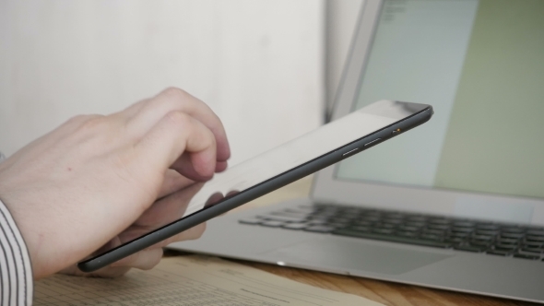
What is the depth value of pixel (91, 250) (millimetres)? Maybe 432 mm.
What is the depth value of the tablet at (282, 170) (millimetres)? Maybe 445 mm.
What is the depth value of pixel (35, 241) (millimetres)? Maybe 415 mm.
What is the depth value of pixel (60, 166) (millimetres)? Maybe 451 mm.
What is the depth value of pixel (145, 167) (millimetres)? Maybe 448 mm.
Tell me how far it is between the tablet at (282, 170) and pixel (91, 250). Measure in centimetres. Roughly 10.2 cm.
